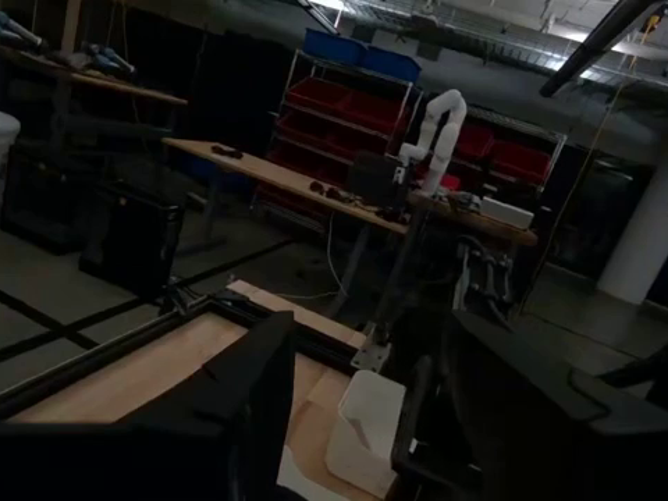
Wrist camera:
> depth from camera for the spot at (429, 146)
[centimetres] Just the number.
266
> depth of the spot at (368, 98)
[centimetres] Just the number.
393
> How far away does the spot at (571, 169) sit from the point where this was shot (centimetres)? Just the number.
449
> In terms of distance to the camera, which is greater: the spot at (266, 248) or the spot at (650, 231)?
spot at (650, 231)
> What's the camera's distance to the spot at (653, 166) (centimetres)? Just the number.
443
